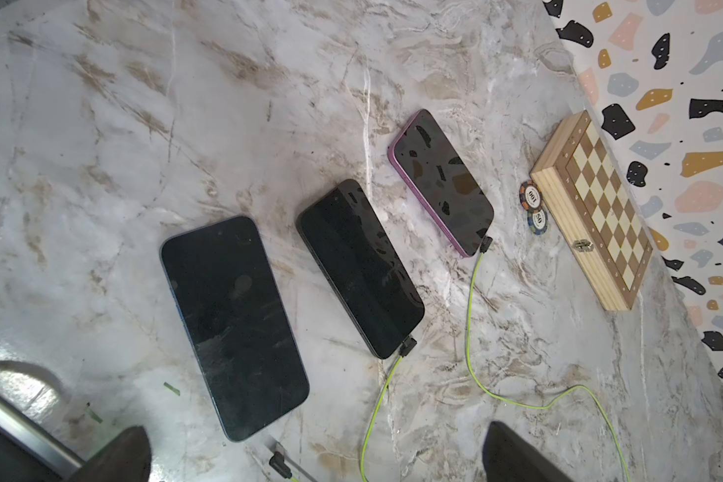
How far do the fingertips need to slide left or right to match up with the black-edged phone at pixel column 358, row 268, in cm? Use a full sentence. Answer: To line the gripper up with the black-edged phone at pixel column 358, row 268, it needs to move 4 cm right.
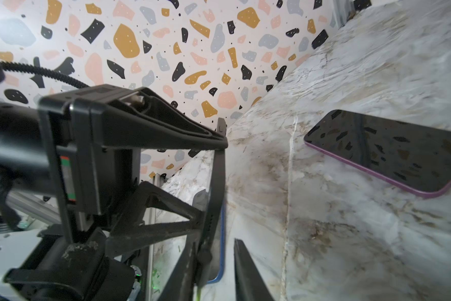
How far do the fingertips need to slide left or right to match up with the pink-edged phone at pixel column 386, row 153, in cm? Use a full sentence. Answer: To line the gripper up with the pink-edged phone at pixel column 386, row 153, it needs to move 18 cm right.
